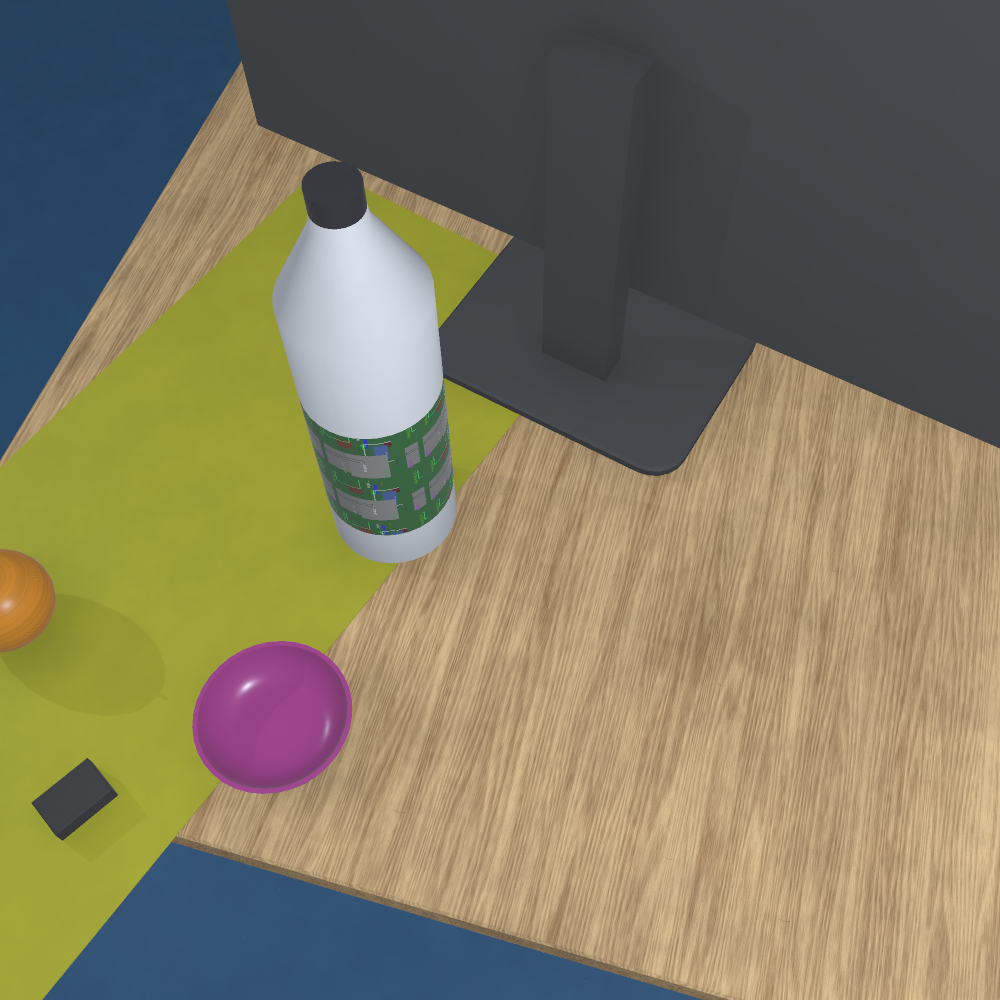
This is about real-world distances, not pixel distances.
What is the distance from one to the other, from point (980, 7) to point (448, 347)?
456 millimetres

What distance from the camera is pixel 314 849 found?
691 mm

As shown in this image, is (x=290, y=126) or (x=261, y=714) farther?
(x=290, y=126)

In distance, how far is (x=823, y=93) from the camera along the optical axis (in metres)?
0.594

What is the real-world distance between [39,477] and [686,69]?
0.536 meters

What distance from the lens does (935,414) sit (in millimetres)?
731

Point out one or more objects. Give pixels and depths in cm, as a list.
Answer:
- bottle (368, 371): 60.4 cm
- block (74, 799): 69.4 cm

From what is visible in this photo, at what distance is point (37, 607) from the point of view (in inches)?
28.79

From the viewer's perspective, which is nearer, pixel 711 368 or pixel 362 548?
pixel 362 548

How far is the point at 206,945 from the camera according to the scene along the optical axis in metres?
1.531

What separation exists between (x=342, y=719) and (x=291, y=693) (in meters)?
0.044

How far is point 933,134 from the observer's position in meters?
0.578

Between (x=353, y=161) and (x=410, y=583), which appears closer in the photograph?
(x=410, y=583)

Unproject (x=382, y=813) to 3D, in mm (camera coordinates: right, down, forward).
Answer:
(-73, 195, 701)

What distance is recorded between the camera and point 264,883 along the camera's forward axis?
1571mm

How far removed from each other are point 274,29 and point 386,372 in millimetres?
334

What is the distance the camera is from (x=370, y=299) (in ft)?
1.895

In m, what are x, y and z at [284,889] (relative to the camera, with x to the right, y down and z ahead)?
(-0.299, 0.540, 1.567)
